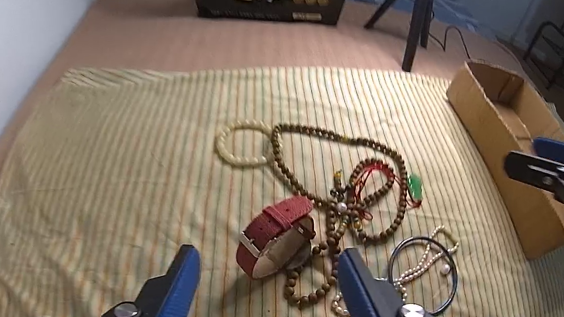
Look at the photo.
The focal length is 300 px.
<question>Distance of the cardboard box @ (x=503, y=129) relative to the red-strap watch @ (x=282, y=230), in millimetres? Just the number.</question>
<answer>269</answer>
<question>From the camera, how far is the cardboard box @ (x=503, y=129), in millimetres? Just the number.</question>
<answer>245</answer>
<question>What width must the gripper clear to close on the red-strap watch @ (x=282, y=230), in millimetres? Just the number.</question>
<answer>62</answer>
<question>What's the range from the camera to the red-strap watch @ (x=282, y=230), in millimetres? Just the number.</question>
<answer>175</answer>
